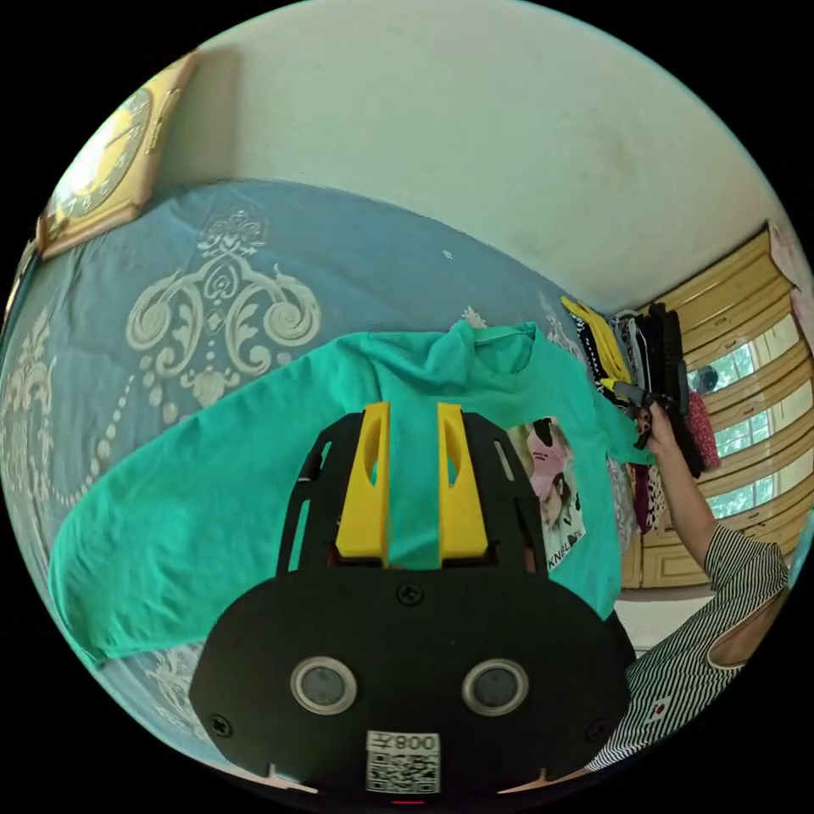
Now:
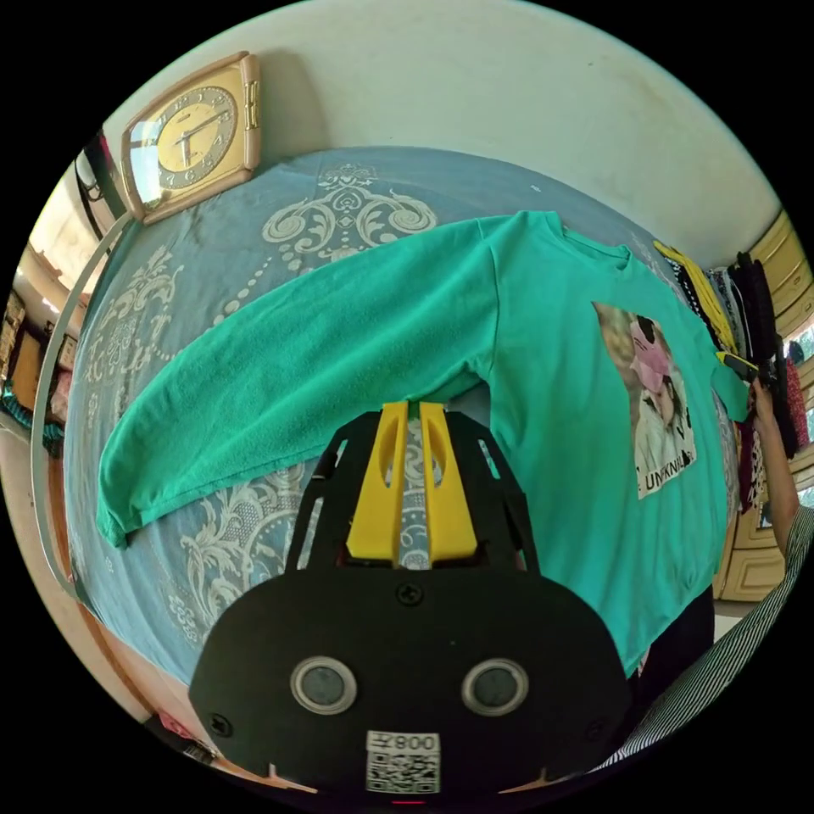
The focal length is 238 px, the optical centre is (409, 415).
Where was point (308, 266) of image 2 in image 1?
[169, 402]
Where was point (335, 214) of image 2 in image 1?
[204, 307]
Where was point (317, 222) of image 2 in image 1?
[182, 319]
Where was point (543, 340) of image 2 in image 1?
[424, 483]
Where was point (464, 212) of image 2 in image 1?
[356, 303]
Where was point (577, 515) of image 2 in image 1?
hidden
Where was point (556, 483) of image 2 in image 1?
hidden
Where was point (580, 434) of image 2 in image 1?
hidden
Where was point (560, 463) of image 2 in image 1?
hidden
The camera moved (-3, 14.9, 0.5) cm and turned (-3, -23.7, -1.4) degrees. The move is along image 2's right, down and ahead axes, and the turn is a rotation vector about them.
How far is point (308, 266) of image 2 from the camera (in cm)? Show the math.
In image 1: (169, 402)
Lens distortion: too large to triangulate
Depth by eye: about 24.0 cm
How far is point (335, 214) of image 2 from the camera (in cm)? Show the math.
In image 1: (204, 307)
Lens distortion: too large to triangulate
Depth by eye: about 26.5 cm
